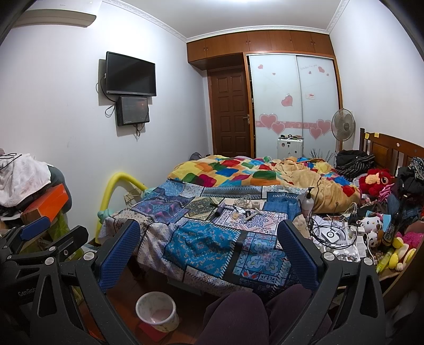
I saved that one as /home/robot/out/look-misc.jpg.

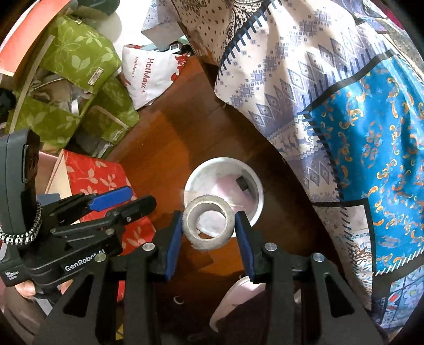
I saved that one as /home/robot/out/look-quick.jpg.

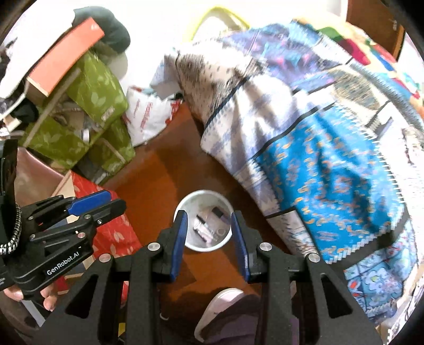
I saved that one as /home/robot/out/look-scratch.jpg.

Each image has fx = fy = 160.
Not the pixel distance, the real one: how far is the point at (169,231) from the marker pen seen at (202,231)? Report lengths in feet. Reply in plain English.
~1.8ft
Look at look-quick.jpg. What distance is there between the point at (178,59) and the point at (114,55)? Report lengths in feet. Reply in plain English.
It's about 1.2ft.
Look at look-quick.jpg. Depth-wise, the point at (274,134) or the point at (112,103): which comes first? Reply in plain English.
Looks like the point at (274,134).
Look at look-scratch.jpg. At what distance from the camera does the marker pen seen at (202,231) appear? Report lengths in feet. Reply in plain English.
Approximately 2.0ft.
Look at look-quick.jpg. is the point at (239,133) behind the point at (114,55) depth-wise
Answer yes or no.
yes
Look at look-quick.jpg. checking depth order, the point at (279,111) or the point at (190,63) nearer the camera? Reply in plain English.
Should be the point at (279,111).
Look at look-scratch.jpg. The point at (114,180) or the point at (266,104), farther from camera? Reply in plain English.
Farther: the point at (114,180)
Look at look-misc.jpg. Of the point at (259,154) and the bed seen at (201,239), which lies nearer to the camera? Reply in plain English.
The bed seen at (201,239) sits closer.
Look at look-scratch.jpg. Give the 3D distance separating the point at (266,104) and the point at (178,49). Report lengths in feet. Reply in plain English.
About 1.0ft apart.
